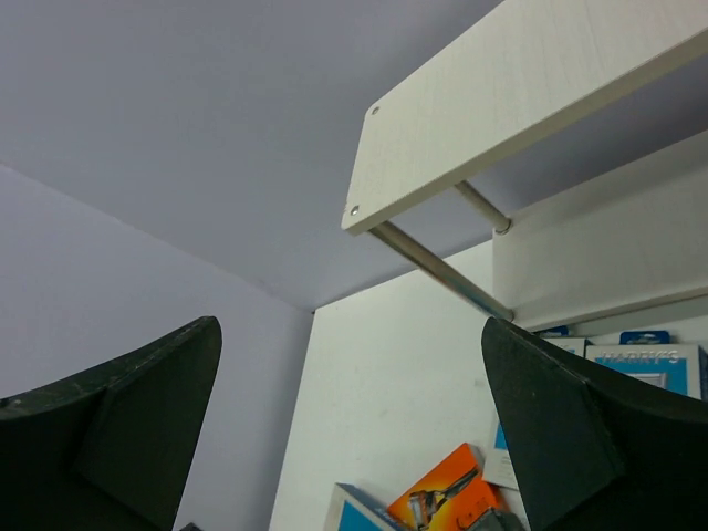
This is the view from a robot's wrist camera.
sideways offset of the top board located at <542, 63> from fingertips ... right by 15.0 cm
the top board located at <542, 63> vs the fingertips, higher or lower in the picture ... higher
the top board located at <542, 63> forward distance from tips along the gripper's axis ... 24.9 cm
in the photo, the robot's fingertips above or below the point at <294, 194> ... below
